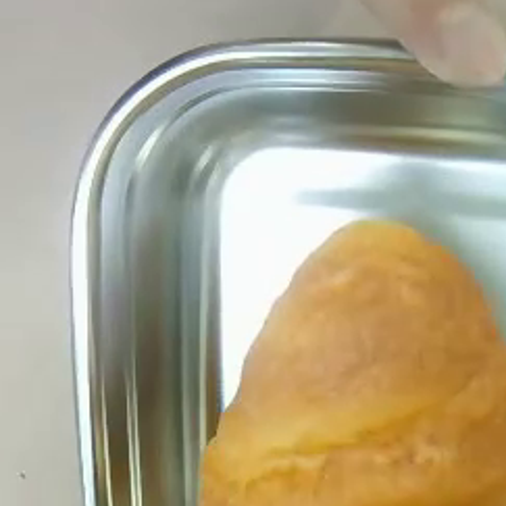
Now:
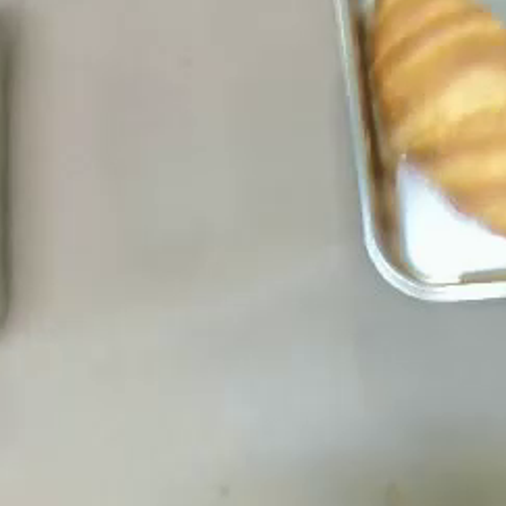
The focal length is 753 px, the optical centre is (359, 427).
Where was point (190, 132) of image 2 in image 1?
out of view
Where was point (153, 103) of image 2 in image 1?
out of view
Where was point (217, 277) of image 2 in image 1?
out of view
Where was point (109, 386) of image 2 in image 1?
out of view
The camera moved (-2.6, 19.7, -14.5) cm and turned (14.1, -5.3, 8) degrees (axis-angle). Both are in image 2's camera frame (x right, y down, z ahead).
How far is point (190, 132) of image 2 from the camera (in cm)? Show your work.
Same point in image 1: out of view, so can't triangulate
Estimated depth ~ 32.7 cm
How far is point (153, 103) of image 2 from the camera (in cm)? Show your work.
Same point in image 1: out of view, so can't triangulate
Estimated depth ~ 32.7 cm
